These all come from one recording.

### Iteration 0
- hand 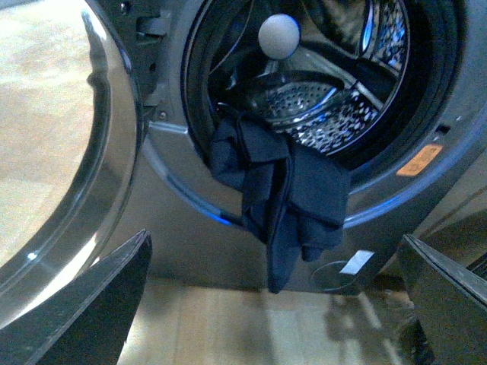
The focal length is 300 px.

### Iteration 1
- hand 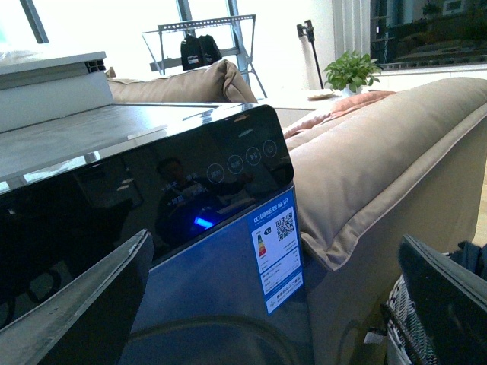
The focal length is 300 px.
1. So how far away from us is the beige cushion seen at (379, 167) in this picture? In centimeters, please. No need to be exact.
52 centimeters
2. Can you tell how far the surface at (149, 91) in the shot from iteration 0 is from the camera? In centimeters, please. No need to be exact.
36 centimeters
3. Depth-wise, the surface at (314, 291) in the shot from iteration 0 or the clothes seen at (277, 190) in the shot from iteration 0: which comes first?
The clothes seen at (277, 190) in the shot from iteration 0
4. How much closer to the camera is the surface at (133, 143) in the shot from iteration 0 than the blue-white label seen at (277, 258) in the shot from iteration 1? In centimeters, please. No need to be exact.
9 centimeters
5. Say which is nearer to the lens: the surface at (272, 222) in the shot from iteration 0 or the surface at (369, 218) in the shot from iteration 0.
The surface at (272, 222) in the shot from iteration 0
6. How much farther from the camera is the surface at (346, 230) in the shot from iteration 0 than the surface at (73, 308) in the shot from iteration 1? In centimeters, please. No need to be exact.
50 centimeters
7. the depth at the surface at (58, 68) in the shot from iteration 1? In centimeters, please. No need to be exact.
63 centimeters
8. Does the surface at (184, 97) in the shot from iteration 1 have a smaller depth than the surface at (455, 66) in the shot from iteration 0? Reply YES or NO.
NO
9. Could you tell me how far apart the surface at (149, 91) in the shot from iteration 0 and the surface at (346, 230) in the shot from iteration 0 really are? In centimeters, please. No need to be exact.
42 centimeters
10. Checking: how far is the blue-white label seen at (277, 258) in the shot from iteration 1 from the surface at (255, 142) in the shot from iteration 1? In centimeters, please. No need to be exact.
14 centimeters
